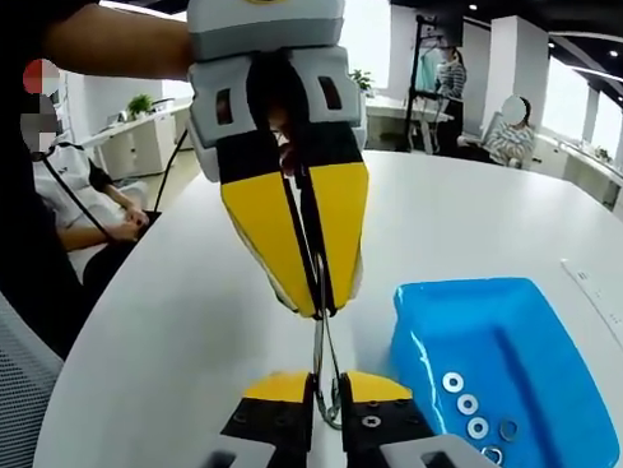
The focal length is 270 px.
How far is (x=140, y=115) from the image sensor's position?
9.006 feet

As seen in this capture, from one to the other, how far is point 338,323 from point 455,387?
10.2cm

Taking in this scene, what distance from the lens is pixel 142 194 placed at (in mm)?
894

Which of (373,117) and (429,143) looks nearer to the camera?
(429,143)

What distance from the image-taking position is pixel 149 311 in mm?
207

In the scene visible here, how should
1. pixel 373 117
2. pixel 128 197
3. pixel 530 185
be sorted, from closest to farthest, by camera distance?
pixel 530 185 → pixel 128 197 → pixel 373 117

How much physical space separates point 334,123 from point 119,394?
0.735ft

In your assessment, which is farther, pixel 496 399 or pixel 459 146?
pixel 459 146

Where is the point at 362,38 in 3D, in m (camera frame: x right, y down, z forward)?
(0.702, -2.966, 3.245)

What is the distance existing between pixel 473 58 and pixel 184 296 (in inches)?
184.64

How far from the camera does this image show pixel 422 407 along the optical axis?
0.111 m

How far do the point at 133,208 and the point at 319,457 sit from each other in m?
0.918

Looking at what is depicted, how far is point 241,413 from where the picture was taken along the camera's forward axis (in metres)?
0.066

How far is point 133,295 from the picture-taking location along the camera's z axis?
8.79 inches

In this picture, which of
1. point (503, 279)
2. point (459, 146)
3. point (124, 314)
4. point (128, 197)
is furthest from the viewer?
point (459, 146)

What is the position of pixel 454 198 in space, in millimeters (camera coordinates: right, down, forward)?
(240, -64, 409)

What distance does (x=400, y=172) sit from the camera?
500mm

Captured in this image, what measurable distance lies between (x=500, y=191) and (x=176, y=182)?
2806 mm

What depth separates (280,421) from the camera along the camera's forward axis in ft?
0.212

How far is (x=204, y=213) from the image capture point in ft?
1.187

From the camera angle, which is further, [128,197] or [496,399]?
[128,197]

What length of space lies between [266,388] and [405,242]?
9.88 inches

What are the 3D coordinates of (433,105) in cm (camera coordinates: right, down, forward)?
(92.2, -101.6, 176.5)
